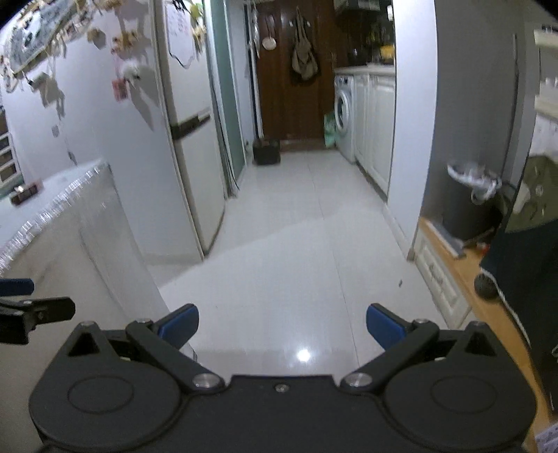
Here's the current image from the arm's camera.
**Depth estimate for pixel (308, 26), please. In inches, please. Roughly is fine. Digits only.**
86

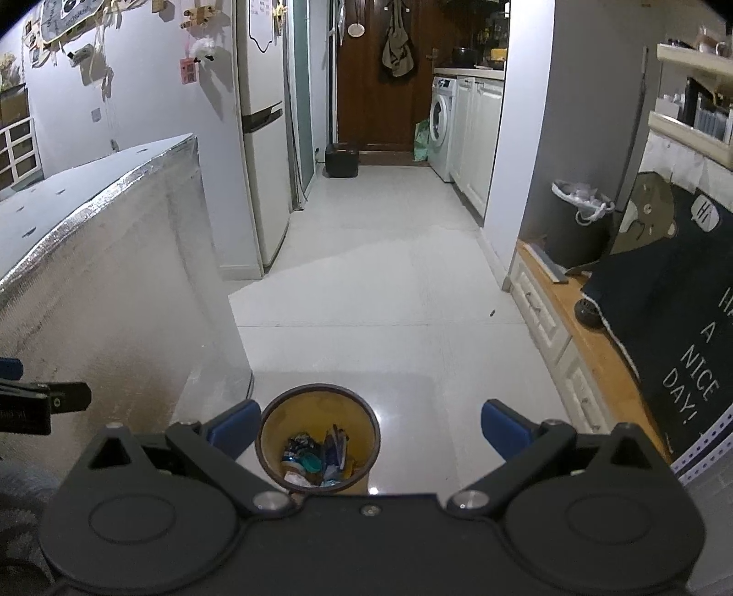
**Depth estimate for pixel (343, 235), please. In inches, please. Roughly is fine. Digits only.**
70

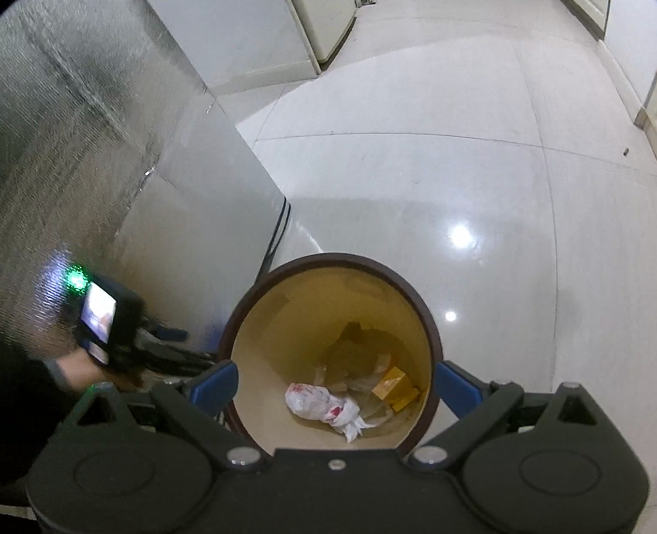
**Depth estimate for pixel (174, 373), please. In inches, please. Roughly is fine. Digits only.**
13

